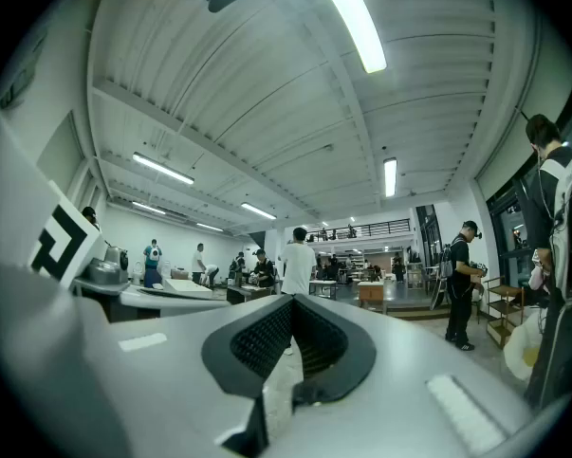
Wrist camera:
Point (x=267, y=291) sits 8.2 feet from the camera.
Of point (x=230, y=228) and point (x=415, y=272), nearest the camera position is point (x=415, y=272).
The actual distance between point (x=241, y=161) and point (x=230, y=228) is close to 11.6 feet.
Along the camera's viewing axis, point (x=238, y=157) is 7.1 feet out.
